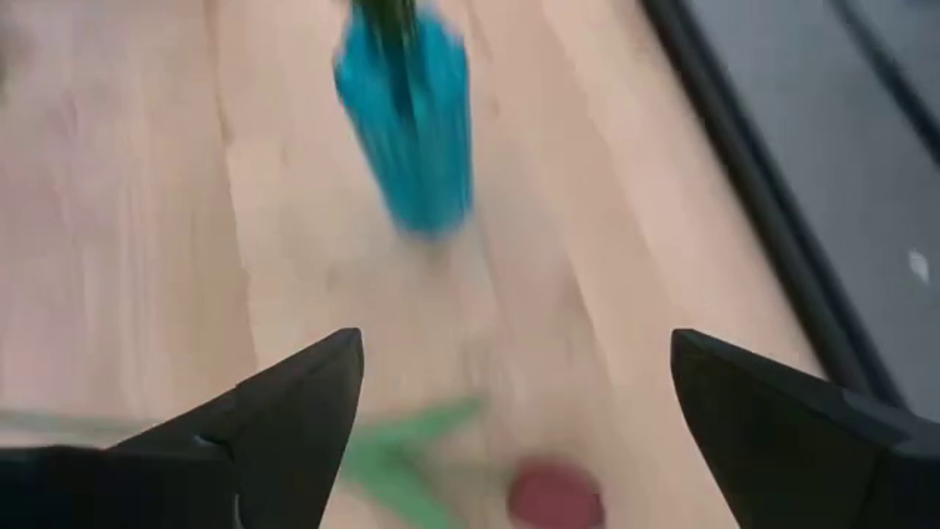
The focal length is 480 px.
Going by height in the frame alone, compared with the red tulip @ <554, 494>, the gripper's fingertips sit higher.
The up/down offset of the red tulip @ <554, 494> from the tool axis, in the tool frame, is 12.1 centimeters down.
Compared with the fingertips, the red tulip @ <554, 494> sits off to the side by 2.7 centimeters right.
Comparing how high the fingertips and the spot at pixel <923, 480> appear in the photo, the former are higher.
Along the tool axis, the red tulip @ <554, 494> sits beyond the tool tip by 7.3 centimeters.
